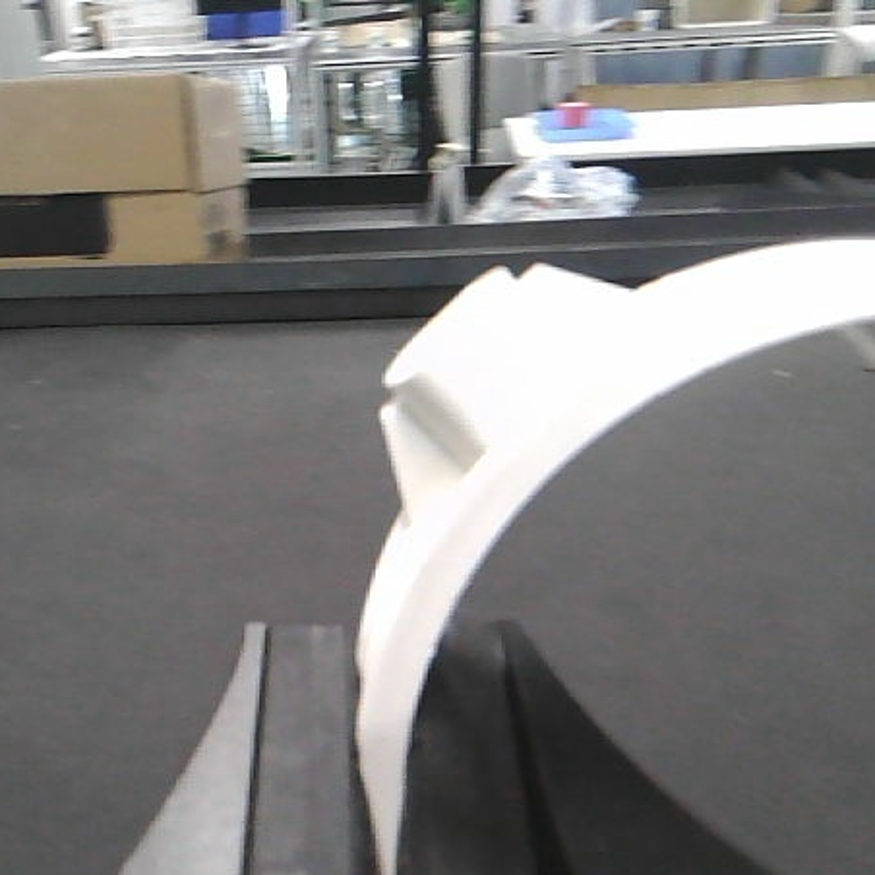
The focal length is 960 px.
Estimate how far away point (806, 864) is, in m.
0.452
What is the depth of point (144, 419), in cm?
93.7
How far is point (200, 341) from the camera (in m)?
1.106
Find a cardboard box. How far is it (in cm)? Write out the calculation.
Position in the image: (24, 163)
Opposite edges: (24, 80), (30, 266)
Apparent size = √((30 - 24)² + (266 - 80)²) = 186 px
Physical size ≈ 20.4 cm
Depth = focal length × physical size / apparent size = 960 × 20.4 / 186 = 105.3 cm
